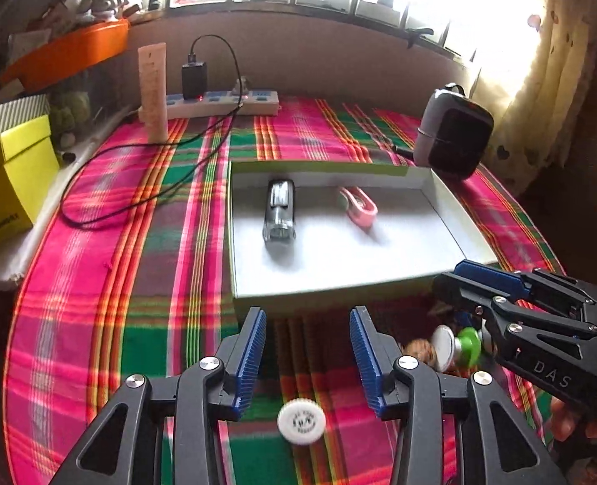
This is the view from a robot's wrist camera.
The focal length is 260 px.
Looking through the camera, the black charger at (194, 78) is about 34.5 centimeters away.
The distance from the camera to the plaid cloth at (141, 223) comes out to 21.3 centimeters.
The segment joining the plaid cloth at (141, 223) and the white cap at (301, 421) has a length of 21.4 centimeters.
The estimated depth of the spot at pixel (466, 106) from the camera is 26.0 centimeters.
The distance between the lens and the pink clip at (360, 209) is 23.3 centimeters.
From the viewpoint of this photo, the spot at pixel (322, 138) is 36.3 centimeters away.
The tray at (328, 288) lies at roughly 15.2 centimeters from the camera.
